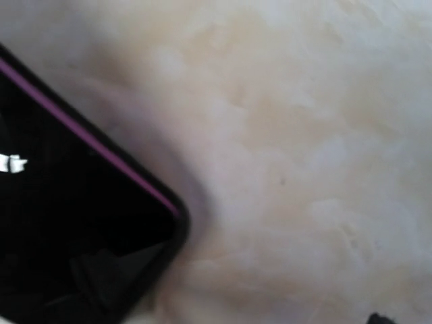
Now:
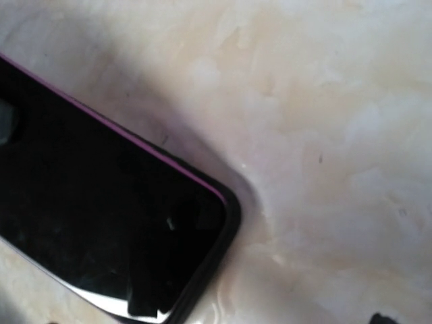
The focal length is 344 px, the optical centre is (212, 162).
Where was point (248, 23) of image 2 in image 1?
[227, 25]
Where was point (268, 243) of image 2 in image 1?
[218, 260]
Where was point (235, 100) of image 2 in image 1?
[200, 101]
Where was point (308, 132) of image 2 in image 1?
[274, 151]
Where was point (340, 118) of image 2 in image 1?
[307, 144]
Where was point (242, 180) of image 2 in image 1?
[197, 189]
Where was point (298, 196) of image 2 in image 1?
[255, 215]
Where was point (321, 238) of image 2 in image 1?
[274, 260]
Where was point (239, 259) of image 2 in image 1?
[183, 274]
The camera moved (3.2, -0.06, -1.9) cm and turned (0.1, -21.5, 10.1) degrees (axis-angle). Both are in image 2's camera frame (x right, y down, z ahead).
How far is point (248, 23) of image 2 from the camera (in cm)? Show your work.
Same point in image 1: (227, 25)
Lens distortion: too large to triangulate
Depth: about 15.5 cm
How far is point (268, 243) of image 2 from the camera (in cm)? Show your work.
Same point in image 1: (218, 260)
Lens distortion: small
Without the rotation = (218, 260) rotated by (-0.1, 21.5, -10.1) degrees = (374, 255)
Shift in x = 374 - 268 = 106 px
Pixels from centre = 374 - 212 = 162 px
Depth = (focal length * move right - pixels from centre * move ahead) / shift = (344 * 3.2 - 162 * (-1.9)) / 106 = (1100.8 - (-307.8)) / 106 = 1408.6 / 106 = 13.3 cm
